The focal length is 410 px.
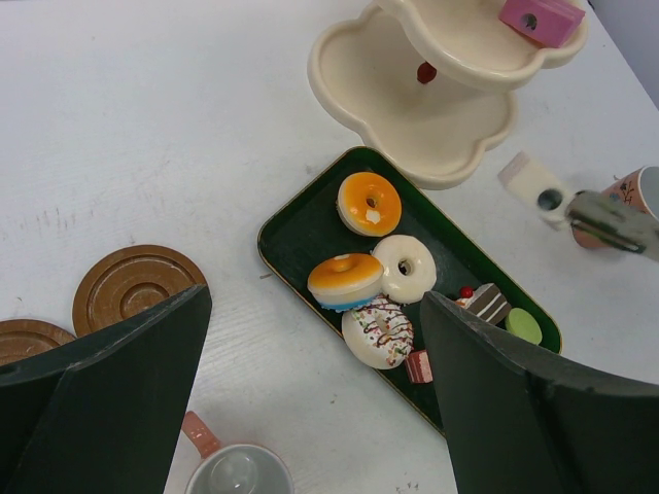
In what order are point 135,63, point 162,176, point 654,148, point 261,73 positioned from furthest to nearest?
point 654,148, point 261,73, point 135,63, point 162,176

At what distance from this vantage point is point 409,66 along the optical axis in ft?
1.683

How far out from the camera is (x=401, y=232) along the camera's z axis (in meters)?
0.441

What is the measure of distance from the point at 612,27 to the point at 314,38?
1.971ft

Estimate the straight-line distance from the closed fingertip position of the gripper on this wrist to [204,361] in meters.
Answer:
0.236

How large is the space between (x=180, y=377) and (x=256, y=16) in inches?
19.00

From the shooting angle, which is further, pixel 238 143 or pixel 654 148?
pixel 654 148

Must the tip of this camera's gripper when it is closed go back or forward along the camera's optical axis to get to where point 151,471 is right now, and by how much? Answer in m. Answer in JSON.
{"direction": "back", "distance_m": 0.046}

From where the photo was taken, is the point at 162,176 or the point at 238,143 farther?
the point at 238,143

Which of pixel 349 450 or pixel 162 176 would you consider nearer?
pixel 349 450

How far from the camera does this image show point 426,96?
511 millimetres

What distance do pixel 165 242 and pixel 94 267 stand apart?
61 mm

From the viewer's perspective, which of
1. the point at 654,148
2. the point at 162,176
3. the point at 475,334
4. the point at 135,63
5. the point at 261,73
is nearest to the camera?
the point at 475,334

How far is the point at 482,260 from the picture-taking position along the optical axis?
0.444 meters

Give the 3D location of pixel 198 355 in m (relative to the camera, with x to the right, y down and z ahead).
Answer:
(-0.044, 0.036, 0.139)

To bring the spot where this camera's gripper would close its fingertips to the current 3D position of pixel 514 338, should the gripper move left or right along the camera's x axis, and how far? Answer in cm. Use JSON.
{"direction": "right", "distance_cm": 5.0}

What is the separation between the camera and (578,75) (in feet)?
2.058

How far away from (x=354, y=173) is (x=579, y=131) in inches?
14.86

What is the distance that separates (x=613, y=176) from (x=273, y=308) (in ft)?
1.726

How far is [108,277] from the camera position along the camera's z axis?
33.9cm

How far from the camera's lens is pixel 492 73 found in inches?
13.53

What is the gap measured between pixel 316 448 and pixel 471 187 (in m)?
0.341

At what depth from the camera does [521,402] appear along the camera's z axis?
0.072m

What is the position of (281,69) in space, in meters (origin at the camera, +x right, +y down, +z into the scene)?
(-0.053, -0.211, 0.467)

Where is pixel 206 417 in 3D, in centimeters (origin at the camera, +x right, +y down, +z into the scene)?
(-10.1, 13.8, 33.5)

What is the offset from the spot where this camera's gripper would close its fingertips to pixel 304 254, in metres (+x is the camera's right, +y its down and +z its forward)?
(-0.018, -0.014, 0.253)

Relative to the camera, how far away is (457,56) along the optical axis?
342mm
